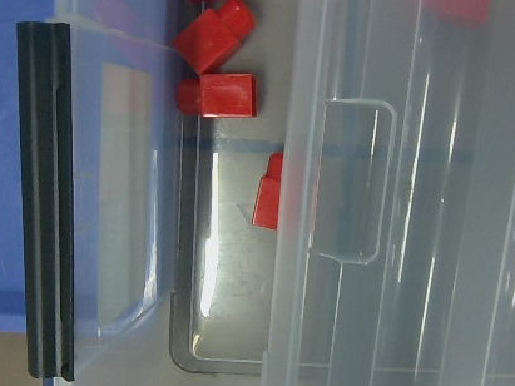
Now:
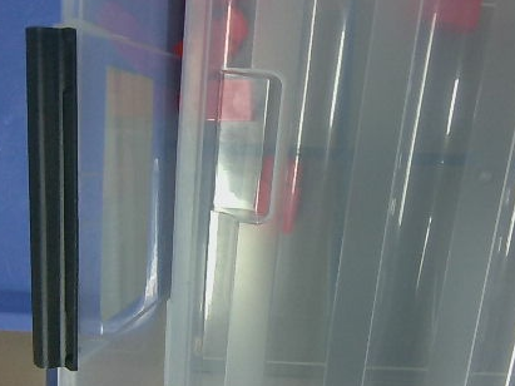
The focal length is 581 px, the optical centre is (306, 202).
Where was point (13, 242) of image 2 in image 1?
[8, 241]
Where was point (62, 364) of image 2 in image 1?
[58, 373]
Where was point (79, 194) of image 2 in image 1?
[74, 197]
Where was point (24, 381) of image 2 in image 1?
[21, 382]
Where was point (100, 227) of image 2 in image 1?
[97, 230]
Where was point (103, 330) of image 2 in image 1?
[101, 333]
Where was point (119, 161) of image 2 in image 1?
[116, 160]
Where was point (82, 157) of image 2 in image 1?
[77, 158]
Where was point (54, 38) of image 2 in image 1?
[47, 33]
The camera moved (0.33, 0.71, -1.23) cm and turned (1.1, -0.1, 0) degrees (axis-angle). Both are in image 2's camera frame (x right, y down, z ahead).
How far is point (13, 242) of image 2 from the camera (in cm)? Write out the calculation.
Same point in image 1: (8, 241)
Lens distortion: small
Corrected for the turn = (8, 241) rotated by (-1.1, 0.1, 0) degrees = (9, 252)
Parallax in y = 252 - 242 = 10 px
Pixels from centre = 252 - 202 = 50 px
Depth = (focal length * move down - pixels from centre * move ahead) / parallax = (581 * 0.71 - 50 * (-1.23)) / 10 = (412.51 - (-61.5)) / 10 = 474.01 / 10 = 47.4 cm
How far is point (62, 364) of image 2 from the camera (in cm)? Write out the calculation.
Same point in image 1: (58, 373)
Lens distortion: small
Corrected for the turn = (58, 373) rotated by (-1.1, 0.1, 0) degrees = (58, 385)
Parallax in y = 385 - 364 = 21 px
Pixels from centre = 385 - 202 = 183 px
Depth = (focal length * move down - pixels from centre * move ahead) / parallax = (581 * 0.71 - 183 * (-1.23)) / 21 = (412.51 - (-225.09)) / 21 = 637.6 / 21 = 30.4 cm
